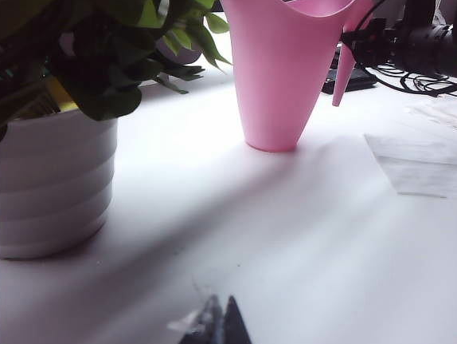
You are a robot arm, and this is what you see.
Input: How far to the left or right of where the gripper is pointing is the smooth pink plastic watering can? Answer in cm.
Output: right by 3.6 centimetres
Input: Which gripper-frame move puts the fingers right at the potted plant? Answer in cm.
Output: left by 7.9 centimetres, then up by 4.8 centimetres, then forward by 12.0 centimetres
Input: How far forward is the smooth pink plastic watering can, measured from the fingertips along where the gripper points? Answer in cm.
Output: 34.6 centimetres
